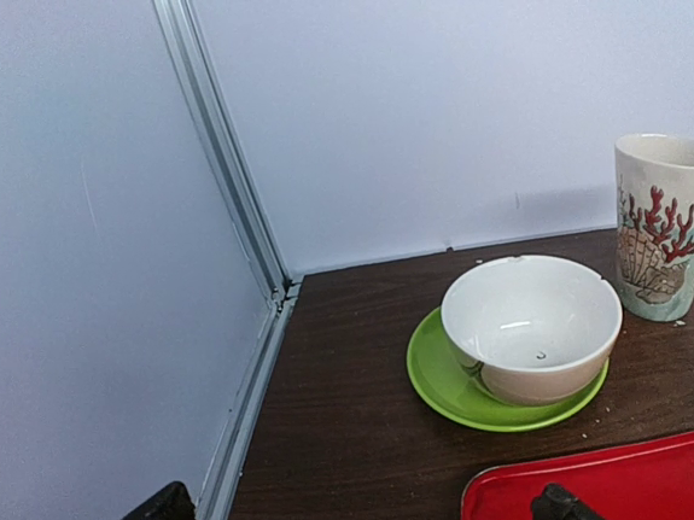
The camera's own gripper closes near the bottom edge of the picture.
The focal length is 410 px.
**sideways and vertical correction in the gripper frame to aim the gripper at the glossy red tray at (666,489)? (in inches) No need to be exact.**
right 7 inches; down 3 inches

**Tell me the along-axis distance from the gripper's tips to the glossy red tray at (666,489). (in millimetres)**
51 millimetres

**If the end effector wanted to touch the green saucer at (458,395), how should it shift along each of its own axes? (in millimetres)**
right 66 millimetres; down 83 millimetres; forward 157 millimetres

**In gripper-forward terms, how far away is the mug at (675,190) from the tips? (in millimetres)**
162 millimetres

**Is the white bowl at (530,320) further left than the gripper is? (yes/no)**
no

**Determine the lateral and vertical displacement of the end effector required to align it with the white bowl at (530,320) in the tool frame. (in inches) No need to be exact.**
right 5 inches; down 2 inches

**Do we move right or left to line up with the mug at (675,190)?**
right

